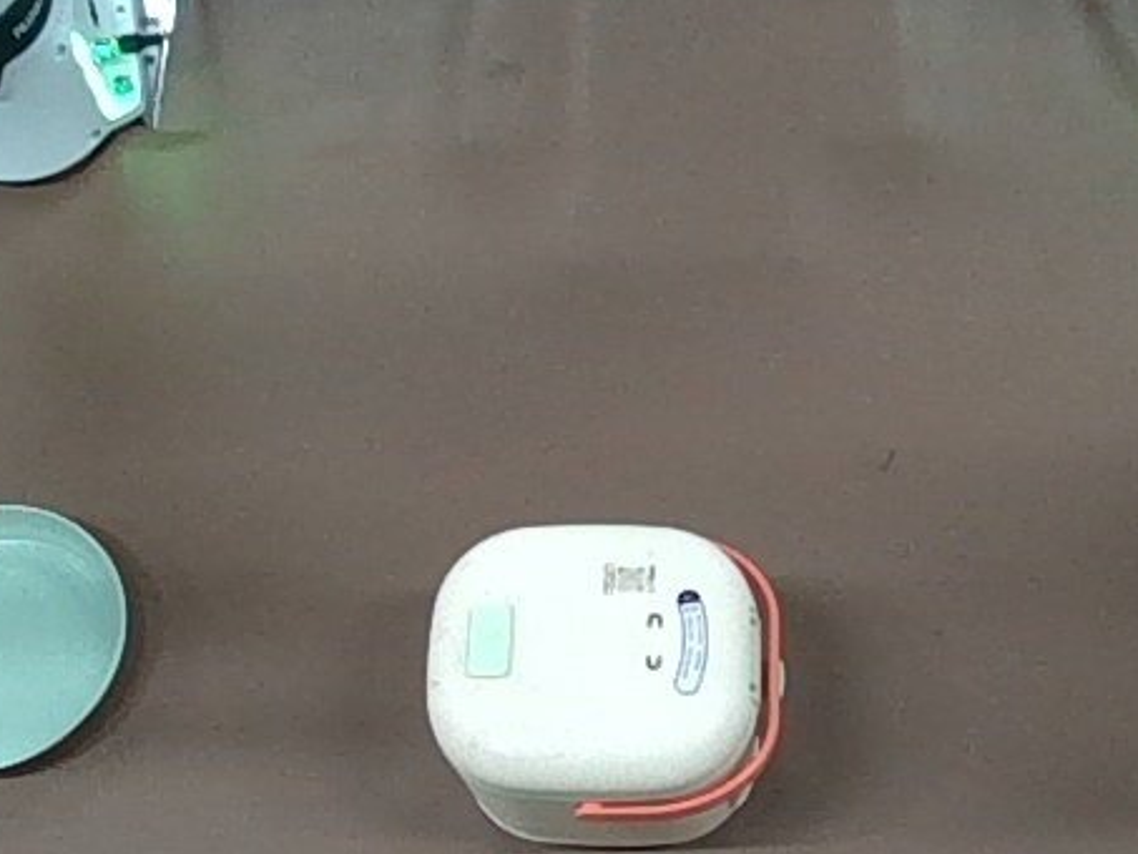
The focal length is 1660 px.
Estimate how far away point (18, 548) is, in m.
1.178
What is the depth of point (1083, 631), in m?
1.145
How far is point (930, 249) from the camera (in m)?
1.254
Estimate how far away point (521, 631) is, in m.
0.940
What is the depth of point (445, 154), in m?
1.285
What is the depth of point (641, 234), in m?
1.253
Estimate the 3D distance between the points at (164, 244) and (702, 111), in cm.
42.8
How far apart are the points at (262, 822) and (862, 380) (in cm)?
53.3
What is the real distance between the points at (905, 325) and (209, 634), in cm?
55.5
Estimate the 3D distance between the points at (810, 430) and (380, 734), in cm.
37.7
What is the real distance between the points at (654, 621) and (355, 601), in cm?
31.3
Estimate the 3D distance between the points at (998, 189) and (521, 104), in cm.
37.8
